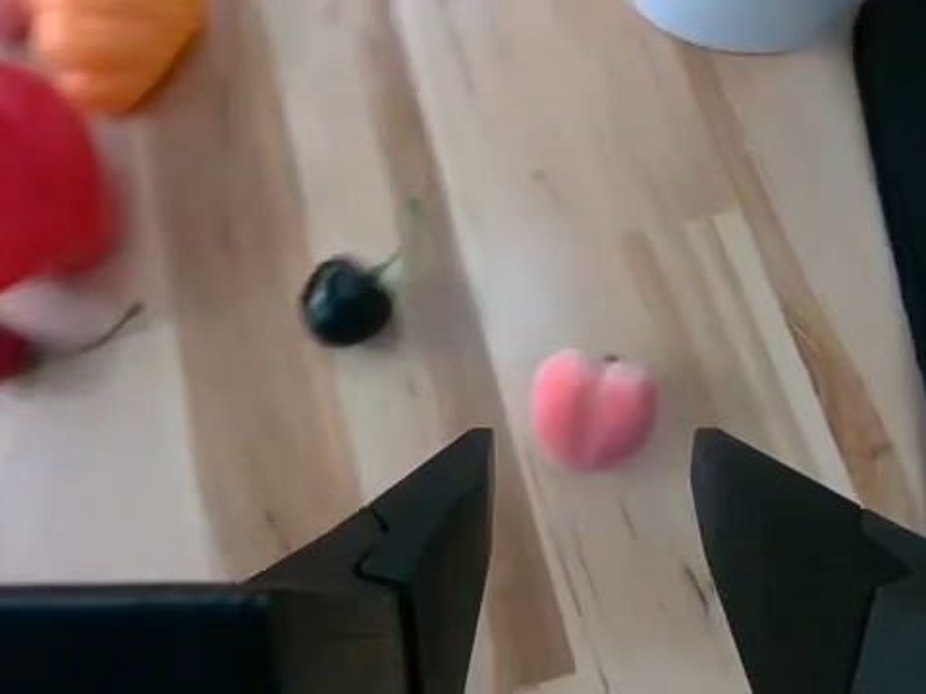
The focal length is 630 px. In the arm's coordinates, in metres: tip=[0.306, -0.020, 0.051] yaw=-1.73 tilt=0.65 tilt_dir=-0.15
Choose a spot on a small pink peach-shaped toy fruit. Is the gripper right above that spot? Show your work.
Small pink peach-shaped toy fruit: pixel (595, 407)
Where the gripper would land: (589, 491)
Offset right in the picture ≈ 0.001 m
Offset up in the picture ≈ 0.018 m
Picture right, in the arm's axes = (cos(yaw), sin(yaw)) = (cos(-1.73), sin(-1.73)) = (-0.159, -0.987)
Picture up, in the arm's axes = (-sin(yaw), cos(yaw)) = (0.987, -0.159)
Move = offset right × picture right + offset up × picture up = 0.001 × (-0.159, -0.987) + 0.018 × (0.987, -0.159) = (0.018, -0.004) m
New position = tip + move = (0.306, -0.020) + (0.018, -0.004) = (0.324, -0.024) m
Length of the move = √(0.018² + (-0.004)²) = 0.018 m
Lined up (within 0.02 m)? 0.018 < 0.02, so yes
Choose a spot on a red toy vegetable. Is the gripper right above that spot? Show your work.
Red toy vegetable: pixel (6, 172)
Where the gripper would land: (589, 491)
Offset right in the picture ≈ -0.145 m
Offset up in the picture ≈ 0.076 m
Picture right, in the arm's axes = (cos(yaw), sin(yaw)) = (cos(-1.73), sin(-1.73)) = (-0.159, -0.987)
Picture up, in the arm's axes = (-sin(yaw), cos(yaw)) = (0.987, -0.159)
Move = offset right × picture right + offset up × picture up = -0.145 × (-0.159, -0.987) + 0.076 × (0.987, -0.159) = (0.098, 0.131) m
New position = tip + move = (0.306, -0.020) + (0.098, 0.131) = (0.404, 0.111) m
Length of the move = √(0.098² + 0.131²) = 0.164 m
Lined up (within 0.02 m)? 0.164 ≥ 0.02, so no
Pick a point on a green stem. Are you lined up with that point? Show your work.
Green stem: pixel (388, 263)
Where the gripper would land: (589, 491)
Offset right in the picture ≈ -0.058 m
Offset up in the picture ≈ 0.068 m
Picture right, in the arm's axes = (cos(yaw), sin(yaw)) = (cos(-1.73), sin(-1.73)) = (-0.159, -0.987)
Picture up, in the arm's axes = (-sin(yaw), cos(yaw)) = (0.987, -0.159)
Move = offset right × picture right + offset up × picture up = -0.058 × (-0.159, -0.987) + 0.068 × (0.987, -0.159) = (0.076, 0.046) m
New position = tip + move = (0.306, -0.020) + (0.076, 0.046) = (0.382, 0.026) m
Length of the move = √(0.076² + 0.046²) = 0.089 m
Lined up (within 0.02 m)? 0.089 ≥ 0.02, so no
